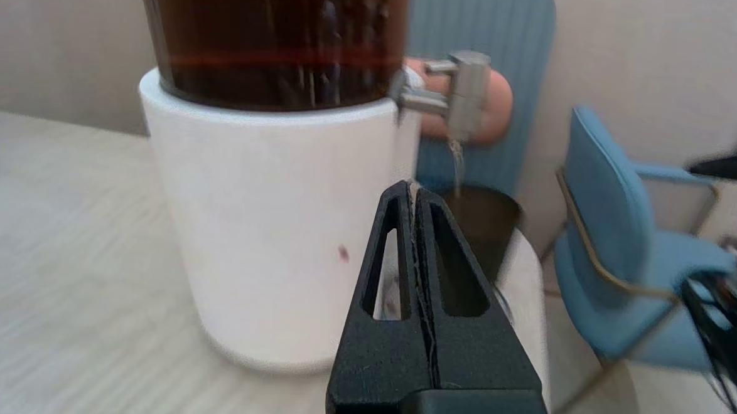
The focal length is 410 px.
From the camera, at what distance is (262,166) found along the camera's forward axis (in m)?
0.268

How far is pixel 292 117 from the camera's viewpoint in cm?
26.1

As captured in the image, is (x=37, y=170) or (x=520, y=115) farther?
(x=520, y=115)

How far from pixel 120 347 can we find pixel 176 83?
277mm

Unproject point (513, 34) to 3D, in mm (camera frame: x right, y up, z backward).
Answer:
(403, 479, -1137)

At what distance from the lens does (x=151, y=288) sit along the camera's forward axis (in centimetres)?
47.0

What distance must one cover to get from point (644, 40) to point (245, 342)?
1.225 meters

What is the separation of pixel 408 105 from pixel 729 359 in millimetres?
485

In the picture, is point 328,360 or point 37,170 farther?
point 37,170

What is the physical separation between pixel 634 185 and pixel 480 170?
649mm

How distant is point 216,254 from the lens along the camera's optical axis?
0.318 meters

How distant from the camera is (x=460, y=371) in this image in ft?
0.237

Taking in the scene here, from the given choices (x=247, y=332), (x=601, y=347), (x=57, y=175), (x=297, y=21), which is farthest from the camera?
(x=601, y=347)

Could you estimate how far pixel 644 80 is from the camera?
1108 mm

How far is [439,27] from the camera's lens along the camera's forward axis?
1191 millimetres

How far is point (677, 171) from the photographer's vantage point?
3.658 ft

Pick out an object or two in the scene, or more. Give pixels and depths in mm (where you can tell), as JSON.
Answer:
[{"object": "dispenser tap", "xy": [466, 88], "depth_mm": 286}, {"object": "cup", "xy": [484, 224]}]

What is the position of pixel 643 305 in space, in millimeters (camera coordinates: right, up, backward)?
(551, -196, -805)
